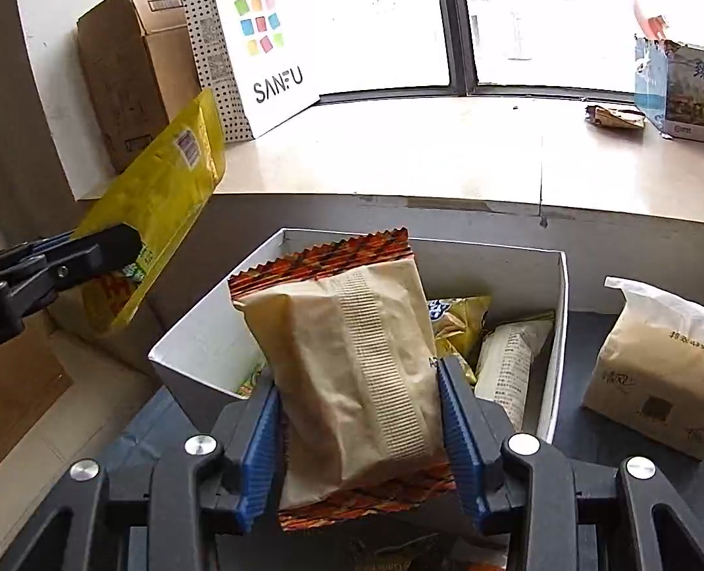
From the spot at pixel (185,393), how far is the spot at pixel (35,326), in centimetres?
73.9cm.
Estimate the distance that separates the spot at pixel (622,138) and the spot at pixel (125,60). Answer in centimetres.
90.9cm.
Estimate how far from the lens the spot at pixel (185,393) is. Answer in centimetres.
28.4cm.
What's the distance from my viewpoint to the spot at pixel (629,161), in centimetres?
41.4cm.
Could you tell me how far apart the spot at pixel (302,293) and the spot at pixel (440,154) really are, in centimetres?
45.7cm.
How far is the spot at pixel (302,293) from me, looking through this camera, in centimetres?
10.9cm.
What's the range from the camera to the spot at pixel (622,138), in centimetres?
48.0cm.
